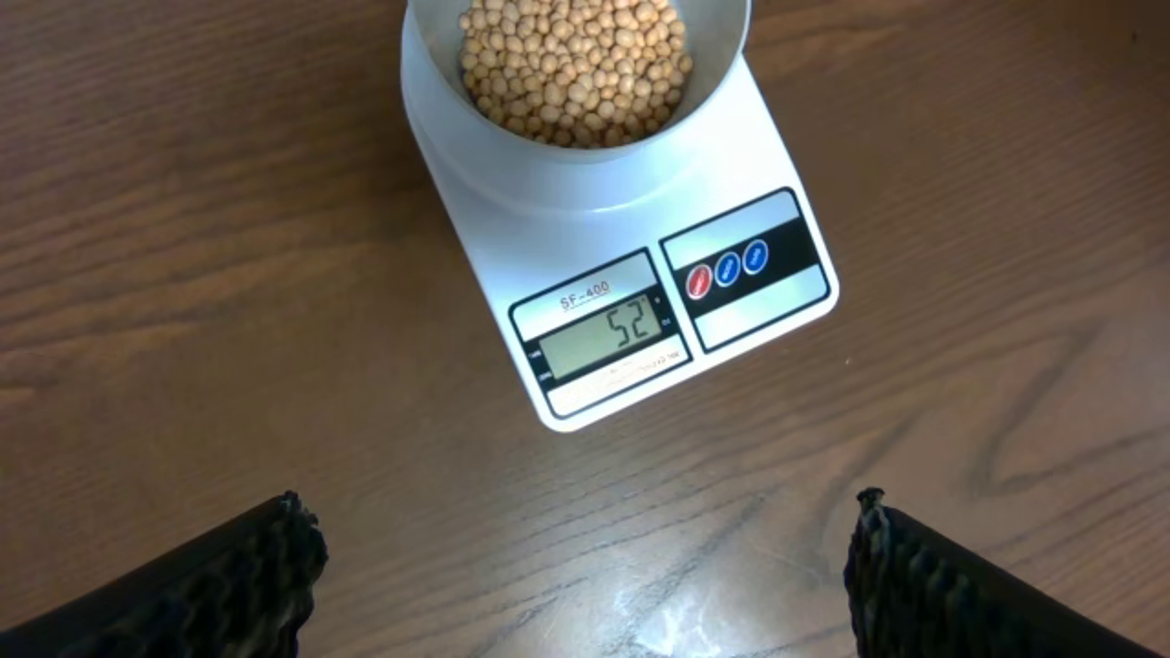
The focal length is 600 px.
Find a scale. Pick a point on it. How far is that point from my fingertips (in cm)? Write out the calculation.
Where the fingertips would meet: at (584, 540), depth ~ 9.5 cm
Scale: at (648, 254), depth ~ 26.3 cm
Forward = object depth - fingertip depth = 26.3 - 9.5 = 16.8 cm
Right of the fingertips ~ 2.6 cm
Down from the fingertips ~ -6.7 cm
Total distance = sqrt(forward**2 + right**2 + down**2) = sqrt(16.8**2 + 2.6**2 + (-6.7)**2) = 18.3 cm
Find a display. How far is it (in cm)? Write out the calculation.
Position in the image: (618, 328)
Opposite edges: (546, 360), (653, 313)
Size in the image = sqrt((653 - 546)**2 + (360 - 313)**2) = 117 px
True size ~ 5.2 cm
Distance = focal length * true size / size in the image = 600 * 5.2 / 117 = 26.7 cm
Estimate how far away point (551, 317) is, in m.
0.258
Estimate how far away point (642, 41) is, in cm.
24.0
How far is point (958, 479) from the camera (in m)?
0.291
